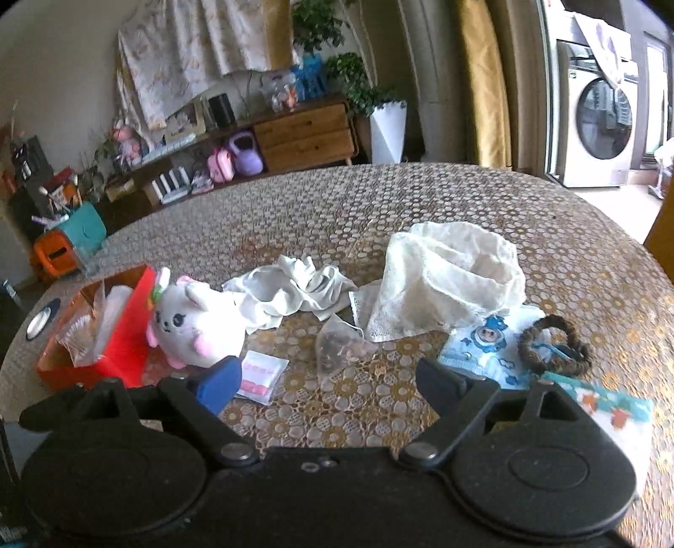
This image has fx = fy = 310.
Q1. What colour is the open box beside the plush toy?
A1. The open box is red-orange.

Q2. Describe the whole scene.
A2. A robot's black gripper is in front of a round table with a patterned cover, which holds a plush toy, an open box, crumpled cloths and some small packets. Behind it is a home interior with a wooden sideboard, a potted plant and curtains. A front-loading washing machine can be seen through an opening on the right.

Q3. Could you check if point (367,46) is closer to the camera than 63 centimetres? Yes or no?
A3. No

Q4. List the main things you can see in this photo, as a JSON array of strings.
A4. ["round table with a patterned cover", "plush toy", "open box", "crumpled cloths", "small packets", "braided ring", "wooden sideboard", "potted plant", "curtains", "washing machine", "gripper"]

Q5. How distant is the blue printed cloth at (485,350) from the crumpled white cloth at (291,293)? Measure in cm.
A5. The 3D distance between the crumpled white cloth at (291,293) and the blue printed cloth at (485,350) comes to 20.9 centimetres.

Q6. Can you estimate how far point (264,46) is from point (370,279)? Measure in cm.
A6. The segment joining point (370,279) and point (264,46) has a length of 173.6 centimetres.

